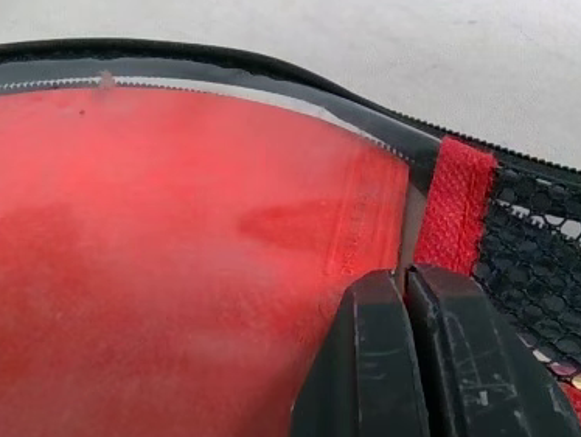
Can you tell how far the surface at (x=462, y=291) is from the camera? 8.2 cm
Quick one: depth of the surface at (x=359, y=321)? 7.7 cm
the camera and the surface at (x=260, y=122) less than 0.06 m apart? no
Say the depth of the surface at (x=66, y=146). 12.6 cm
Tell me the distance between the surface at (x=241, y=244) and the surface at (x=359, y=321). 3.9 cm
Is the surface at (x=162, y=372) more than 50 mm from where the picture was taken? yes
